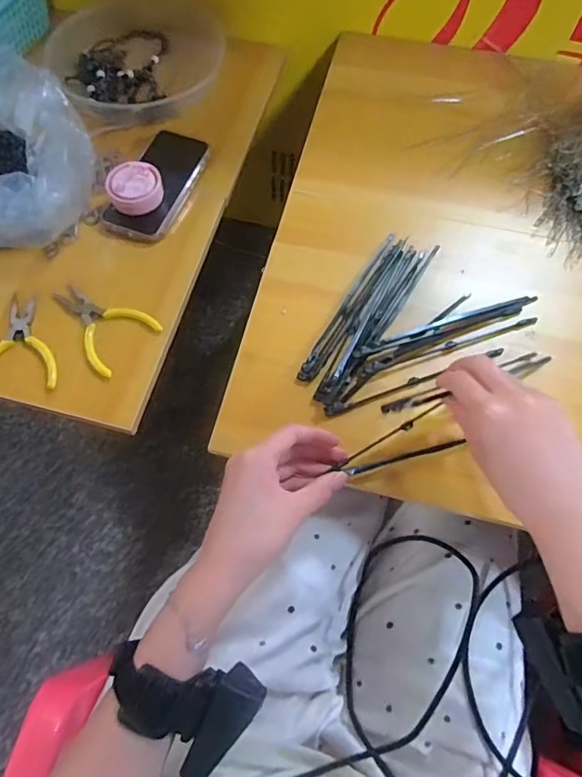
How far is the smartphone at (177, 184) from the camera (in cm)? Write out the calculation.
Edge pixels: (193, 138), (123, 237)
Actual size across the line of sight ≈ 14.1 cm
Size in the image = √((193 - 123)² + (237 - 138)²) = 121 px
Focal length ≈ 520 px
Distance = focal length · actual size / size in the image = 520 · 14.1 / 121 = 60.6 cm
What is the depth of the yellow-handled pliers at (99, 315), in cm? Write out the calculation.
Edge pixels: (53, 296), (162, 330)
Actual size across the line of sight ≈ 11.6 cm
Size in the image = √((162 - 53)² + (330 - 296)²) = 114 px
Distance = focal length · actual size / size in the image = 520 · 11.6 / 114 = 52.9 cm
